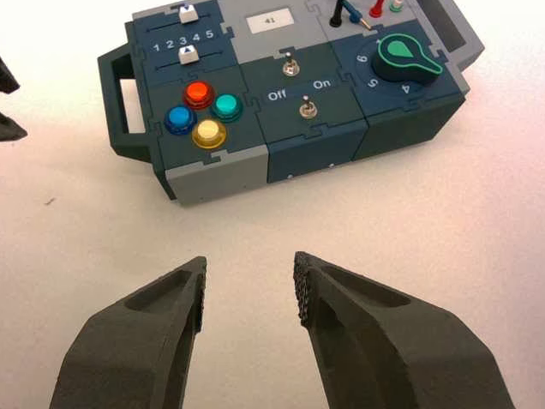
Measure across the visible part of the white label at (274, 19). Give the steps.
Physical size ≈ 4.8 cm
Edge pixels: (249, 26), (291, 16)
Size in the image = √((291 − 249)² + (26 − 16)²) = 43 px
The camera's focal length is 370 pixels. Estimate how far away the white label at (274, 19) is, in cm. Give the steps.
Depth = focal length × physical size ÷ size in the image = 370 × 4.8 ÷ 43 = 41.3 cm
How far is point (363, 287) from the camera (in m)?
0.100
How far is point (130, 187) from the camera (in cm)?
43.6
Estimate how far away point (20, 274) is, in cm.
41.0
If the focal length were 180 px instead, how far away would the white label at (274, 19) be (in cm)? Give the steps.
Depth = focal length × physical size ÷ size in the image = 180 × 4.8 ÷ 43 = 20.1 cm
